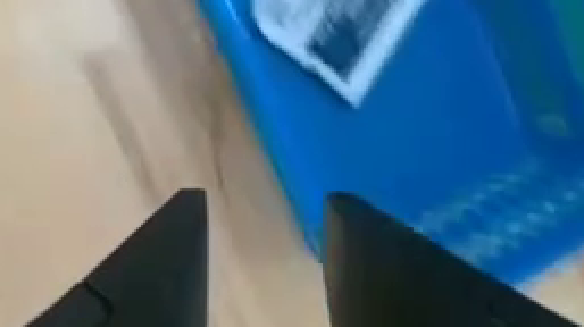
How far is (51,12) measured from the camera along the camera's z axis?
0.704ft

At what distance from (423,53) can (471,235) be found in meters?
0.064

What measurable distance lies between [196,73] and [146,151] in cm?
2.9

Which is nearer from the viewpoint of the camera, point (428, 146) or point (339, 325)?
point (339, 325)

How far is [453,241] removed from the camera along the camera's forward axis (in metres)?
0.231

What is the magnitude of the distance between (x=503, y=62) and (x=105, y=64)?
0.135 m

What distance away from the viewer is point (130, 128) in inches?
8.87

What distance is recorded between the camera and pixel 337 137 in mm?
249

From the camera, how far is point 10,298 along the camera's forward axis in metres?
0.215

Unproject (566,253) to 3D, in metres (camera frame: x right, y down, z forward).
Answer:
(0.073, 0.023, 0.213)

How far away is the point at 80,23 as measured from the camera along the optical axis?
21.8cm

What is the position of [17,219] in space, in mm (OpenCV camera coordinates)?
(-82, 17, 214)

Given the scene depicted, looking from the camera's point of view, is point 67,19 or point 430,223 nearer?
point 67,19

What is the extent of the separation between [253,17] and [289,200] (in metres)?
0.059

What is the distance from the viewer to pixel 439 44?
25.6 centimetres

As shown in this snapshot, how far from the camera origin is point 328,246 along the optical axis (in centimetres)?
10.5

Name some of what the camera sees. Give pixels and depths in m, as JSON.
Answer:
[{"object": "blue bin", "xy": [339, 1], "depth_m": 0.241}]

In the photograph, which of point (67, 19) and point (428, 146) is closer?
point (67, 19)
